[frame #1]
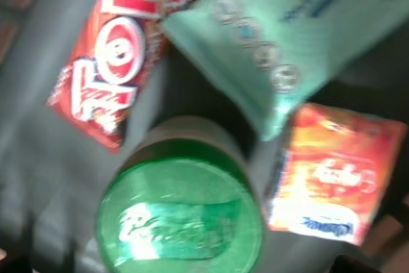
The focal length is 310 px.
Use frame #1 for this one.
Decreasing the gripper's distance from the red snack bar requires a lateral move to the left.
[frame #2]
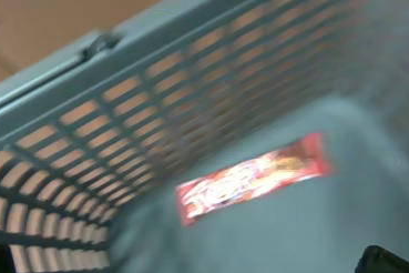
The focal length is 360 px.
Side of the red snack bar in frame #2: right.
